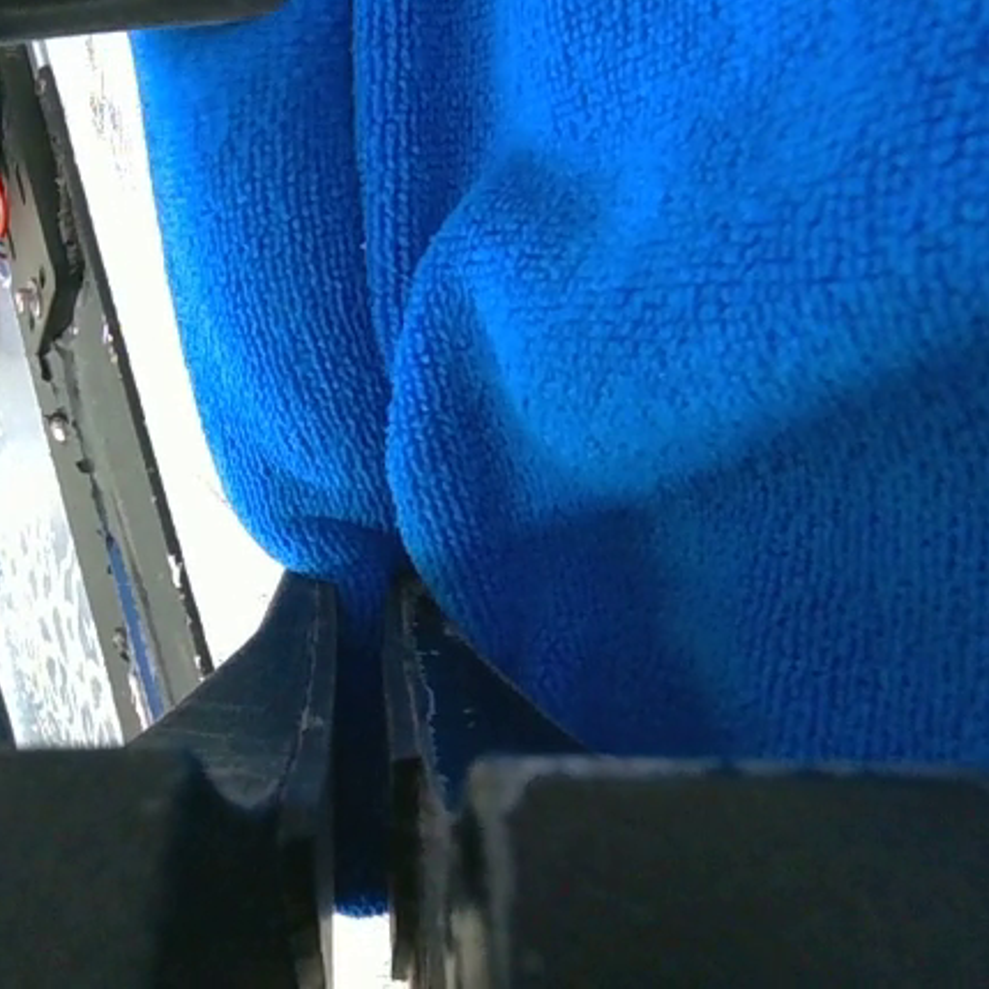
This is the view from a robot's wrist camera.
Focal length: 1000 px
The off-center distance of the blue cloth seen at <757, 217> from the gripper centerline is 1.3 in right.
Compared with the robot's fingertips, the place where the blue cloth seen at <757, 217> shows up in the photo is higher.
